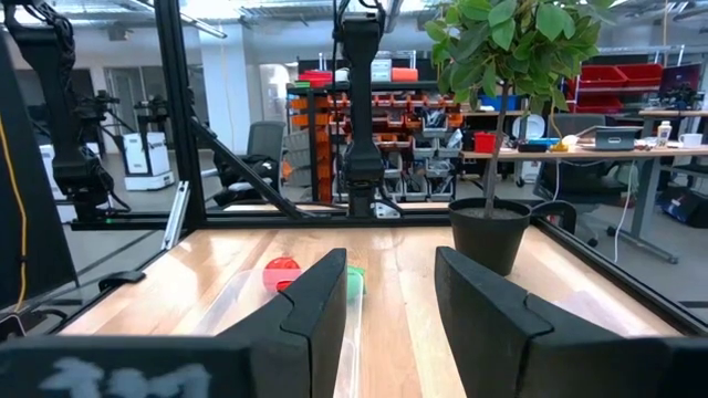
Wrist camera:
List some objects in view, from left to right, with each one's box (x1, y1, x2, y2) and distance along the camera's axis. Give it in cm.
1. clear plastic container: [190, 270, 364, 398]; 50.5 cm
2. black office chair: [201, 121, 285, 202]; 237.9 cm
3. red round object: [262, 256, 302, 293]; 48.5 cm
4. red storage bin: [299, 70, 332, 87]; 256.5 cm
5. potted plant: [425, 0, 613, 275]; 38.2 cm
6. orange storage bin: [448, 113, 464, 127]; 222.0 cm
7. gray desk: [460, 145, 708, 263]; 253.6 cm
8. black office chair: [534, 114, 627, 247]; 263.0 cm
9. red storage bin: [570, 65, 627, 91]; 383.2 cm
10. red storage bin: [571, 95, 623, 114]; 384.2 cm
11. red storage bin: [616, 64, 663, 87]; 368.0 cm
12. computer monitor: [659, 64, 701, 94]; 335.9 cm

